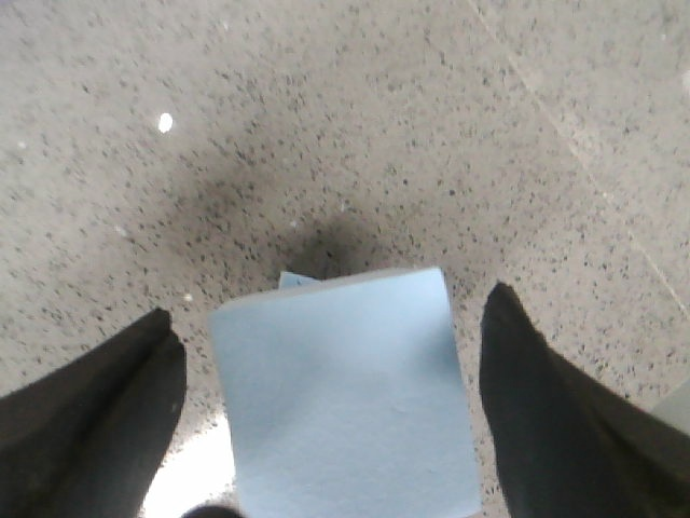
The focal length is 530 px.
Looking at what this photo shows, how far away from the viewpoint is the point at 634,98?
0.269 metres

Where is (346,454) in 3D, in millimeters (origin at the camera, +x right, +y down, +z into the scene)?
(0, 51, 124)

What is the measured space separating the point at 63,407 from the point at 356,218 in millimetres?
183

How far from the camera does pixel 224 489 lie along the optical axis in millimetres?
234

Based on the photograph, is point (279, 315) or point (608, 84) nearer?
point (279, 315)

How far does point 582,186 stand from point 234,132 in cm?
17.1

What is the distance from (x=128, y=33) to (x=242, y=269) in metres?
0.119

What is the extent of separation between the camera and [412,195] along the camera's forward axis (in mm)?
253

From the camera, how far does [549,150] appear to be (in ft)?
0.859

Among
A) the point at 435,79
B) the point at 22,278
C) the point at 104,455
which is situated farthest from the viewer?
the point at 435,79

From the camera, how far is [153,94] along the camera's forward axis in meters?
0.243

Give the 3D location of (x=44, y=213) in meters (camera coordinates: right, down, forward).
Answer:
(-0.132, -0.010, 0.234)

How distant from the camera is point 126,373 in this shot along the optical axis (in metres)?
0.090

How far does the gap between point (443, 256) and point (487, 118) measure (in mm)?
71

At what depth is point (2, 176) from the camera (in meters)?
0.233

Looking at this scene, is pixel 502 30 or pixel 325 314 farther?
pixel 502 30

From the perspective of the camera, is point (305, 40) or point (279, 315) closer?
point (279, 315)

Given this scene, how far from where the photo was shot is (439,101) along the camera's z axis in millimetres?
258

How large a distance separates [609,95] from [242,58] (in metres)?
0.182

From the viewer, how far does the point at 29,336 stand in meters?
0.230

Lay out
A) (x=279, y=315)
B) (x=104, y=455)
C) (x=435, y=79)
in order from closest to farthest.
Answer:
(x=104, y=455), (x=279, y=315), (x=435, y=79)

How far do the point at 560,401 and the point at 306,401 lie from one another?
0.059 metres

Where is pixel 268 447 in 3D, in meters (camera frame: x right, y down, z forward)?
(-0.018, 0.049, 0.122)
